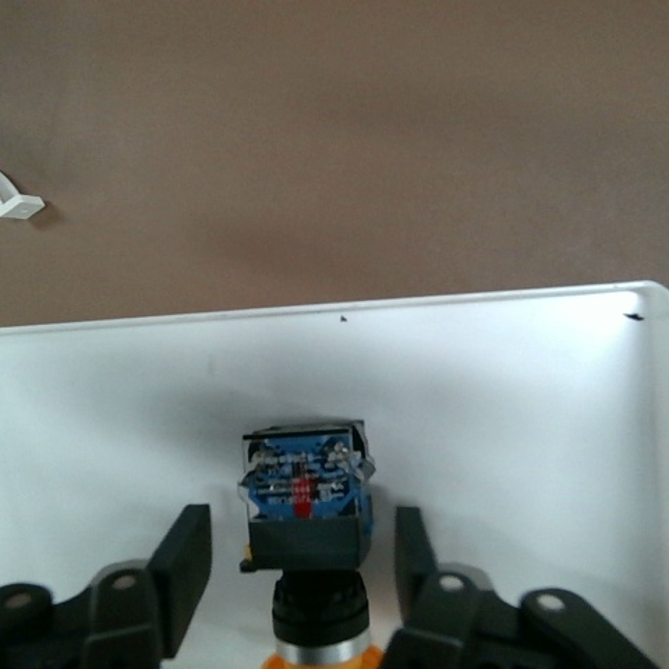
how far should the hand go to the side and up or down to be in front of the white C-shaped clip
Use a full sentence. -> Relative to where the gripper currently aims, the white C-shaped clip lies 23.8 centimeters to the left and 13.1 centimeters up.
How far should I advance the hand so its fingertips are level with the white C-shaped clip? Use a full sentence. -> The along-axis distance from the fingertips to the white C-shaped clip works out to 28.3 centimeters.
